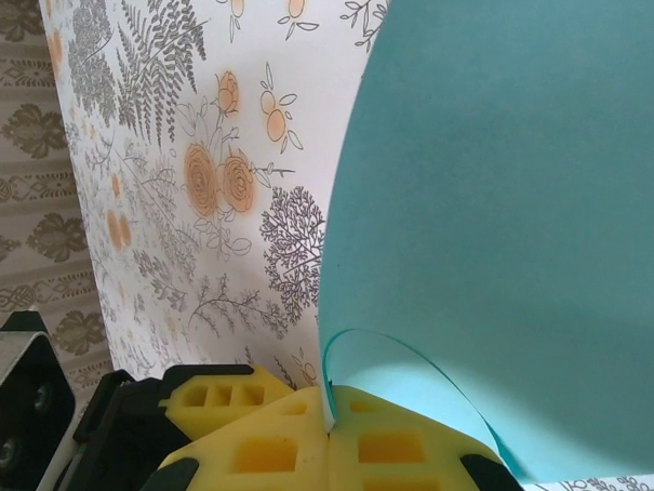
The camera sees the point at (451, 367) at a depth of 4.4 inches.
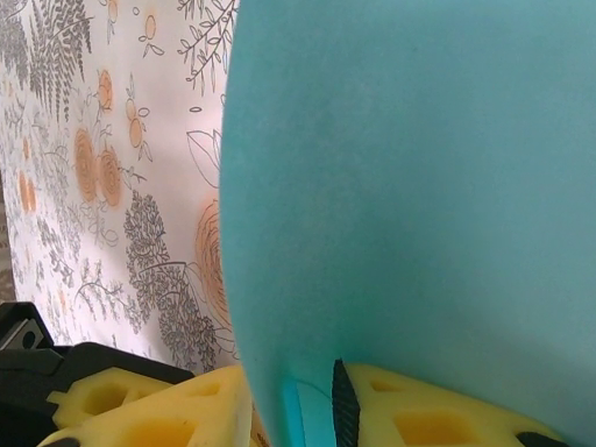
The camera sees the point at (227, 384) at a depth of 3.2 inches.
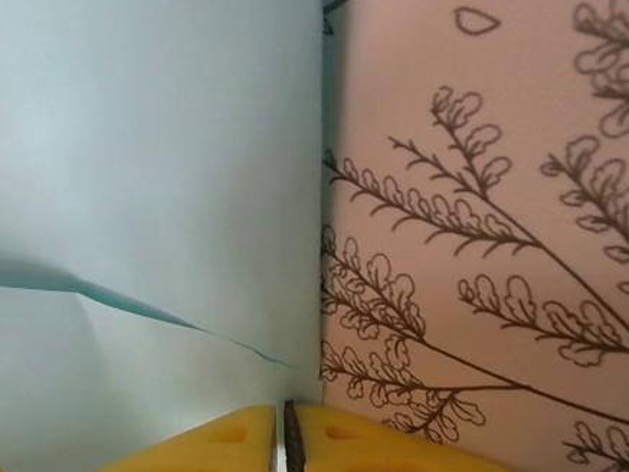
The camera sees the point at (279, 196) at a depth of 2.9 inches.
